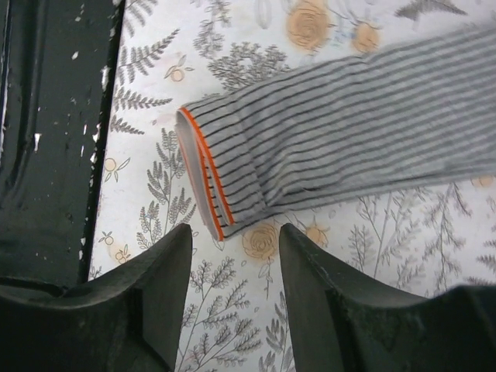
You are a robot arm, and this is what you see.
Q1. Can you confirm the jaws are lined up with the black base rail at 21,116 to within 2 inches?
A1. no

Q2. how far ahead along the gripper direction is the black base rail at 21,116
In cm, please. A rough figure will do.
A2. 9

